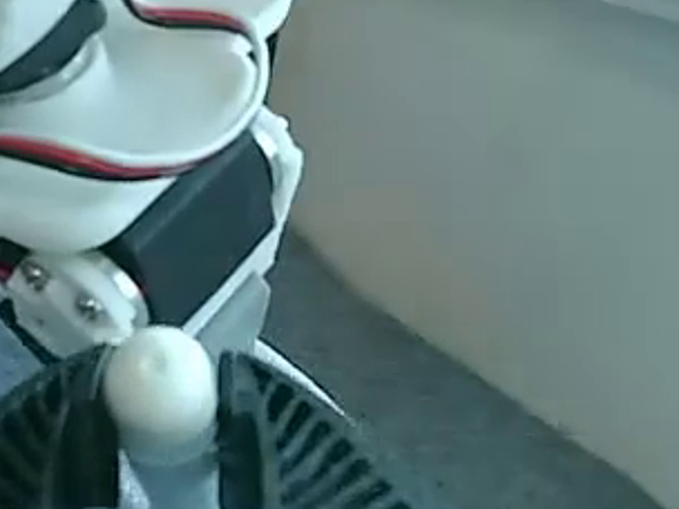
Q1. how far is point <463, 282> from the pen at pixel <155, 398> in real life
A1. Estimated: 53.5cm.

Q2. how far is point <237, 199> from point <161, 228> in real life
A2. Estimated: 1.5cm.

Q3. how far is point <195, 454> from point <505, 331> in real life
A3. Estimated: 51.4cm.

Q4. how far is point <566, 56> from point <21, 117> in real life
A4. Estimated: 45.0cm.

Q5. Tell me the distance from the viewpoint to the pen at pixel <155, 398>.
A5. The camera is 11.5cm from the pen at pixel <155, 398>.

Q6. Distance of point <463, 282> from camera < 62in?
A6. yes

